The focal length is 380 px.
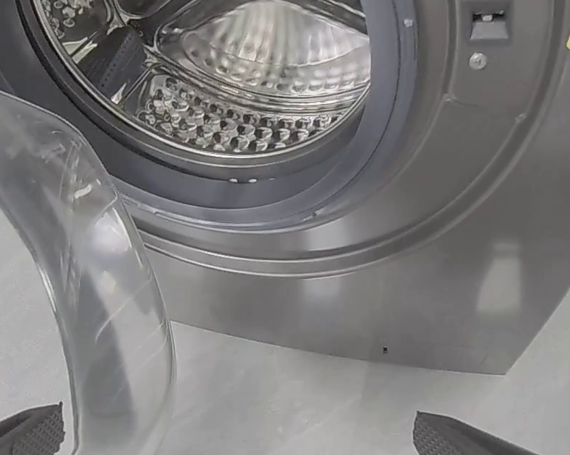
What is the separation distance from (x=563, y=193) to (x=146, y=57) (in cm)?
50.2

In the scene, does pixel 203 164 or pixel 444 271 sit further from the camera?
pixel 203 164

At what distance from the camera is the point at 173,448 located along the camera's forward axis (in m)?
0.502

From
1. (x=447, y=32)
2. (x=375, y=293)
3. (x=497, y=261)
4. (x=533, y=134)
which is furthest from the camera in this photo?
(x=375, y=293)

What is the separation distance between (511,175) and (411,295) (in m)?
0.158

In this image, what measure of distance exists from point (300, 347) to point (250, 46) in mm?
417

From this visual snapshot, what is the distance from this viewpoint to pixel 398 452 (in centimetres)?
43.7

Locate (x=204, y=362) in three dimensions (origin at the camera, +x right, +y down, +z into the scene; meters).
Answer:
(-0.128, 0.223, 0.585)

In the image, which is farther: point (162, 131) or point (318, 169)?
point (162, 131)

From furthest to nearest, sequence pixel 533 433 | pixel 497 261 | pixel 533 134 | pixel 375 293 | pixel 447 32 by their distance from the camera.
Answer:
pixel 533 433 → pixel 375 293 → pixel 497 261 → pixel 533 134 → pixel 447 32

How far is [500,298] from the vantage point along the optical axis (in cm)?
29.8

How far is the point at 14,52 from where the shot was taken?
24.0cm

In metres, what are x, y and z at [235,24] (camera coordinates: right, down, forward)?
(-0.060, -0.273, 0.464)

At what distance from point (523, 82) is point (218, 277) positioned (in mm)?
335

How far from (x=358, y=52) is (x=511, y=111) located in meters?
0.320

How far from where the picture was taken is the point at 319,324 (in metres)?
0.436

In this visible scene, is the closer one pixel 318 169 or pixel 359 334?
pixel 318 169

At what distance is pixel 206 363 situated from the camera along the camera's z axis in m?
0.583

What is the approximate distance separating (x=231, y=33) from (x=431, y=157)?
1.233ft

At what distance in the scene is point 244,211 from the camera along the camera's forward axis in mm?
317

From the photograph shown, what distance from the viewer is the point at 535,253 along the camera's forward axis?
9.60 inches

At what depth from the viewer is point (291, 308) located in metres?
0.420

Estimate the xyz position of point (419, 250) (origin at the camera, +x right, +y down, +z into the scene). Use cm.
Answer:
(10.1, 1.7, 27.7)
